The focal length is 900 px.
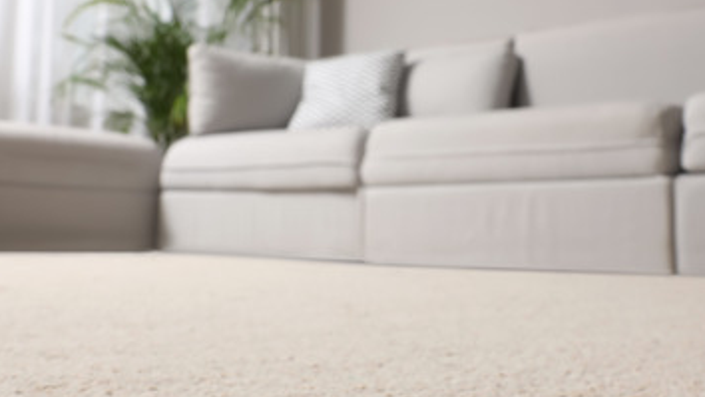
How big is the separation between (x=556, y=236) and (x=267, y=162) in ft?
3.18

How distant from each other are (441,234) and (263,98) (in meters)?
1.21

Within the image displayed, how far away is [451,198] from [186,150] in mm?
1113

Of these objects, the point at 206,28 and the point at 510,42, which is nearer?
the point at 510,42

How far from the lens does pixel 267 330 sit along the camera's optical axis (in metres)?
0.81

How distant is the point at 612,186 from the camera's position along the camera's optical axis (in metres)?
2.06

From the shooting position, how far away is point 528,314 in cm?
100

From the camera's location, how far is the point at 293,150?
266cm

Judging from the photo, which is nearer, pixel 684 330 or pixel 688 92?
pixel 684 330

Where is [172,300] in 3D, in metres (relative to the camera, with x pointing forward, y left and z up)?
(1.12, 0.22, -0.13)

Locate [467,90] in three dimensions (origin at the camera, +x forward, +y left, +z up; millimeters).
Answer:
(3017, -388, 363)

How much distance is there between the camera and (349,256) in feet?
8.35

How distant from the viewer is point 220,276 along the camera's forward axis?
1.67m

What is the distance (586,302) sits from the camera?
118 cm

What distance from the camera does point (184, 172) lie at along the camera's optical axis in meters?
3.02

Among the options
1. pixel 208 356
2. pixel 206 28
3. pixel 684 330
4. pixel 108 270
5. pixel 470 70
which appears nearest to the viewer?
pixel 208 356

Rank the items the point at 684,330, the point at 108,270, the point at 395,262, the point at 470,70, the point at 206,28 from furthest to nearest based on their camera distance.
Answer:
1. the point at 206,28
2. the point at 470,70
3. the point at 395,262
4. the point at 108,270
5. the point at 684,330

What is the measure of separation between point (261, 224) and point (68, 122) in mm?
1671

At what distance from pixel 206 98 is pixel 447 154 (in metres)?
1.23

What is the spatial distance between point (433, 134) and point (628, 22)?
3.04 feet

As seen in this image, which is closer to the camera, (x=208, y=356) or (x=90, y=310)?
(x=208, y=356)

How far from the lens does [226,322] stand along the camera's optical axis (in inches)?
34.4

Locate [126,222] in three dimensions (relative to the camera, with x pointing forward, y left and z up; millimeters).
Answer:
(3042, 754, -81)
